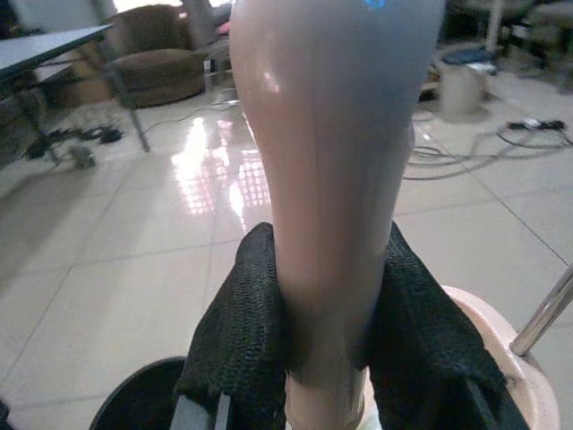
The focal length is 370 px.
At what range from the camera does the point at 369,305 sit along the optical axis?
0.066m

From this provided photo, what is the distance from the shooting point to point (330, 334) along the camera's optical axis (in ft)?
0.221

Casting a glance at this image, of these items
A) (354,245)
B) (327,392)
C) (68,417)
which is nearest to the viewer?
(354,245)

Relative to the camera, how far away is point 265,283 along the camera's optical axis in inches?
2.63

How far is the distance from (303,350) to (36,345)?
1.229 m

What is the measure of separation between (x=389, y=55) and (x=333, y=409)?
7.8cm

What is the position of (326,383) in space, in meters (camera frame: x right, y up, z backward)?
(0.008, -0.036, -0.078)

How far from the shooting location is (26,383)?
0.925 metres

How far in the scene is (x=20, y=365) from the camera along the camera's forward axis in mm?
970

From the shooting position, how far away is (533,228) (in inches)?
43.80

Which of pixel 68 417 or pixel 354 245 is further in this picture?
pixel 68 417

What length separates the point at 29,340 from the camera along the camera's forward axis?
3.385ft

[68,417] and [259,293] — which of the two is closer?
[259,293]

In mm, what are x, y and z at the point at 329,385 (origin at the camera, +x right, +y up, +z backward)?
(8, -36, -79)

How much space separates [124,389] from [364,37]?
0.712 m

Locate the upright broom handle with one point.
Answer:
(332, 179)

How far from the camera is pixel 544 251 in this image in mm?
1038
